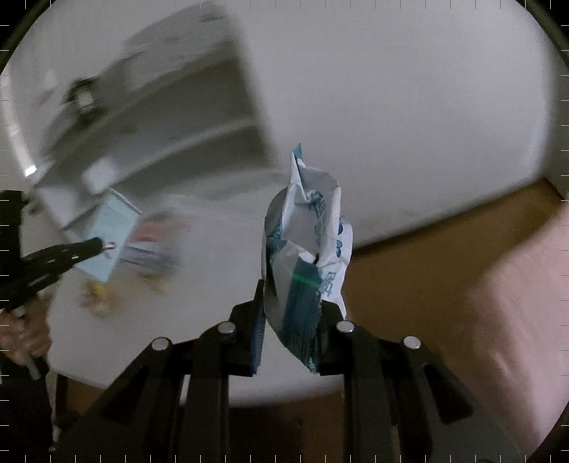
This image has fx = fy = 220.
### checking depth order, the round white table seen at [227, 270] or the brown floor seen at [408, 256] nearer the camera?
round white table

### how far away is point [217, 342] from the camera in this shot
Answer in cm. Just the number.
6.6

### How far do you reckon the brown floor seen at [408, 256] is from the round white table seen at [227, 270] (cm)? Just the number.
92.2

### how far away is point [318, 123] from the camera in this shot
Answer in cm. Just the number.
48.0

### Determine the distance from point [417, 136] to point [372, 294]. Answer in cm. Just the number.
64.1

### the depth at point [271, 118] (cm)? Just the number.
43.7

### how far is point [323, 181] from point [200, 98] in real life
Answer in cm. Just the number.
52.8

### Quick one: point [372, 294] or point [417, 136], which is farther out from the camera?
point [372, 294]

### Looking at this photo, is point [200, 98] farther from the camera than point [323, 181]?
Yes

